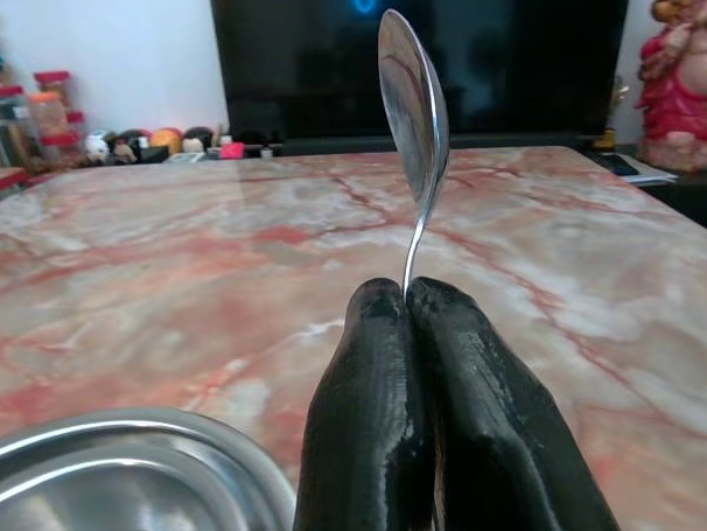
What is the distance between the camera and pixel x=2, y=166?
1) 1.909m 2) 1.265m
2
Is it more than 0.06m from the camera to the spoon located at x=411, y=113?
1) No 2) Yes
2
From where this photo was taken, how far away is pixel x=233, y=204?
1) 0.852m 2) 0.585m
2
How far away from the viewer does pixel x=256, y=203 sit?
1) 0.584m 2) 0.326m
1
distance from camera to pixel x=26, y=250?
1) 0.104m 2) 1.083m 3) 0.227m 4) 0.496m
4
Distance of pixel x=596, y=279 from the lens?
1) 0.366m 2) 0.518m
1
Looking at this photo, what's the depth of pixel x=589, y=287?
1) 0.355m 2) 0.585m 3) 0.131m 4) 0.216m
1
Depth estimate for pixel x=229, y=265, please.
1) 0.425m 2) 1.015m 3) 0.657m 4) 0.275m
1
